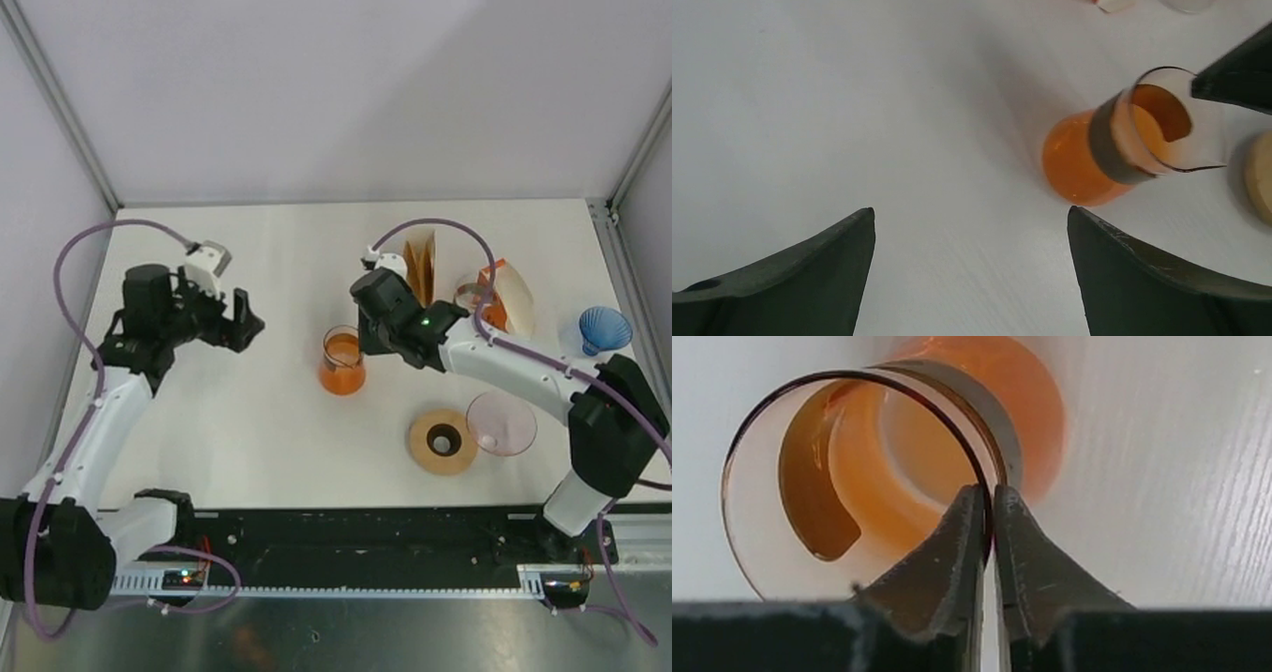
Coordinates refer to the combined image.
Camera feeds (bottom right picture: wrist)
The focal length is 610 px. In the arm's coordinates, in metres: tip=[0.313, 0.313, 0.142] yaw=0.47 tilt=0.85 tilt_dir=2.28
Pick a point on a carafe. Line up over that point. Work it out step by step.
Carafe: at (910, 445)
Going straight down, the gripper lands at: (1057, 445)
Gap right in the picture ≈ -0.055 m
Gap up in the picture ≈ 0.003 m
Picture right, in the arm's axes = (cos(yaw), sin(yaw)) = (cos(0.47), sin(0.47)) = (0.892, 0.453)
Picture up, in the arm's axes = (-sin(yaw), cos(yaw)) = (-0.453, 0.892)
Move = gap right × picture right + gap up × picture up = -0.055 × (0.892, 0.453) + 0.003 × (-0.453, 0.892) = (-0.050, -0.022) m
Goal = tip + move = (0.313, 0.313) + (-0.050, -0.022) = (0.263, 0.291) m
Distance to move = √((-0.050)² + (-0.022)²) = 0.055 m
Lined up before the move (within 0.02 m)? 0.055 ≥ 0.02, so no
